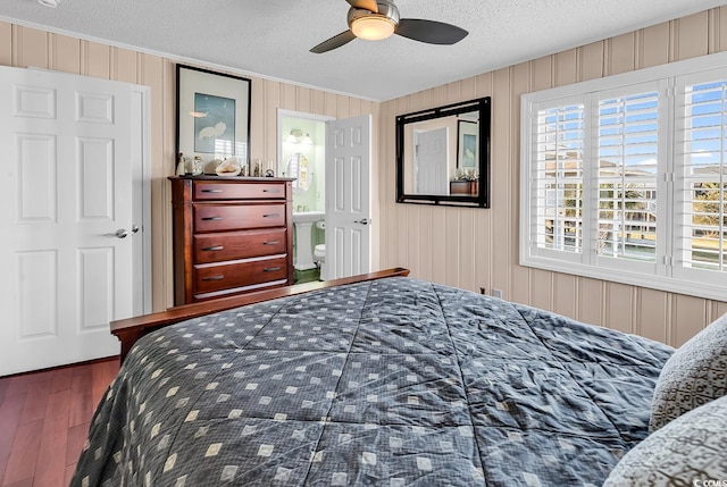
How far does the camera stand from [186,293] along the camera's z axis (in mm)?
3322

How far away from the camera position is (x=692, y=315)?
279 cm

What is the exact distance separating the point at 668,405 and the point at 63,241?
3.59 m

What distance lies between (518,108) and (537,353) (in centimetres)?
305

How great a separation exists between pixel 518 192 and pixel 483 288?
101 centimetres

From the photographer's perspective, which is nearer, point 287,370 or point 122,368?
point 287,370

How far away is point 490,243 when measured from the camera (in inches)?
160

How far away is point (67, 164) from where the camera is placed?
119 inches

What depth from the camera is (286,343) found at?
1347 millimetres

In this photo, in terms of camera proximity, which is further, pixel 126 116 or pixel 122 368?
pixel 126 116

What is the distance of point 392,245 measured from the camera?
521 cm

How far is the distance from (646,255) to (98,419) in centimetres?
336

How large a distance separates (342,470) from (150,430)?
0.53 meters

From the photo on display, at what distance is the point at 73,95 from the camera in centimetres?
301

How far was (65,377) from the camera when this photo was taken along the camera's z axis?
290 cm

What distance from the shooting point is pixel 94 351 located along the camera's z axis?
3168 mm

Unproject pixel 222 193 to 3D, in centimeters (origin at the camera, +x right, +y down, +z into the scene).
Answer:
(-119, -42, 347)

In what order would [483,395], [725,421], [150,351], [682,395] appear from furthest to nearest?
[150,351], [483,395], [682,395], [725,421]

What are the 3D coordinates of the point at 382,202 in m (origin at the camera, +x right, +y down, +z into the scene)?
(0.24, -0.53, 5.32)

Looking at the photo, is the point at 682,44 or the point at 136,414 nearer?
the point at 136,414

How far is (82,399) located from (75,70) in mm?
2451

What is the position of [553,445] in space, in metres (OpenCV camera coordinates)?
(0.38, 0.40, 0.82)

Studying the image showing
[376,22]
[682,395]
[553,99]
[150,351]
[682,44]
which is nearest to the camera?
[682,395]
